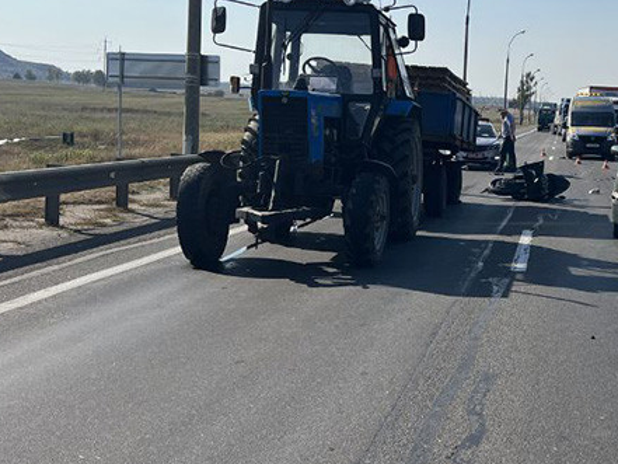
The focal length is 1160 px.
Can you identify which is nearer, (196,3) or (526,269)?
(526,269)

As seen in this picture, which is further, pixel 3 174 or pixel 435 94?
pixel 435 94

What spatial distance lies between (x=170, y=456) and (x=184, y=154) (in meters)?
15.3

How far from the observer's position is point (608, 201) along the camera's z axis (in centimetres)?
2297

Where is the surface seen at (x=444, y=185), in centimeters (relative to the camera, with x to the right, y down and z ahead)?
(221, -75, 1876)

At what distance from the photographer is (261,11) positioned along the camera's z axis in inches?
563

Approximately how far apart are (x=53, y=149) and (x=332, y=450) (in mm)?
33683

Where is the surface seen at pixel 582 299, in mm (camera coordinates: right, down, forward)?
(2502, 614, 10457)

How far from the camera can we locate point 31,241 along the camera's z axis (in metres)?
14.1

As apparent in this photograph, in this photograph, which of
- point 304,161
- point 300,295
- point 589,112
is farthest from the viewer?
point 589,112

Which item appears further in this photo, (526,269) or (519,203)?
(519,203)

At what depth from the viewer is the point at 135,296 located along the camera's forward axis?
1044 cm

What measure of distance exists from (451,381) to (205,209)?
5.62 metres

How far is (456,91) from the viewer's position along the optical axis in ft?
64.8

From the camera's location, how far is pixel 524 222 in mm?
17887

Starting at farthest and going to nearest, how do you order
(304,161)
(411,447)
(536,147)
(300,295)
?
(536,147), (304,161), (300,295), (411,447)

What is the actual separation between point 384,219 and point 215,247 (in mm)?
1839

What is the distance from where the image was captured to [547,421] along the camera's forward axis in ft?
20.5

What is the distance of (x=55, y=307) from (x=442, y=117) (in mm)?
9679

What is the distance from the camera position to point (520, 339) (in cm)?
852

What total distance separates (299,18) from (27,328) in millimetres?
6548

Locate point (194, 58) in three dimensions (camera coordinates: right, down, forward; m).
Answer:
(-2.03, -3.08, 20.89)

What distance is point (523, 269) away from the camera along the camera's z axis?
40.5 ft
